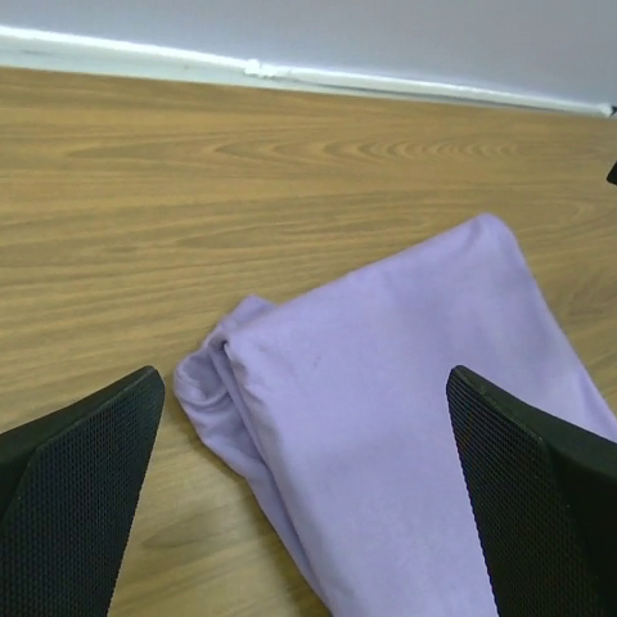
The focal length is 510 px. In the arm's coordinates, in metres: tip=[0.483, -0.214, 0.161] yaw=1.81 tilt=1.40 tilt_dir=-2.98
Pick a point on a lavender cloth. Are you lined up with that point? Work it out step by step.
Lavender cloth: pixel (315, 392)
Going straight down, the gripper lands at: (201, 473)
Gap right in the image ≈ 0.051 m
Gap up in the image ≈ 0.041 m
Image right, in the arm's axes = (cos(yaw), sin(yaw)) = (cos(1.81), sin(1.81)) = (-0.237, 0.972)
Image up, in the arm's axes = (-sin(yaw), cos(yaw)) = (-0.972, -0.237)
Move = gap right * image right + gap up * image up = 0.051 * (-0.237, 0.972) + 0.041 * (-0.972, -0.237) = (-0.052, 0.040) m
Goal = tip + move = (0.483, -0.214) + (-0.052, 0.040) = (0.431, -0.174) m
Distance to move = sqrt((-0.052)^2 + 0.040^2) = 0.066 m
Lined up (within 0.02 m)? 0.066 >= 0.02, so no
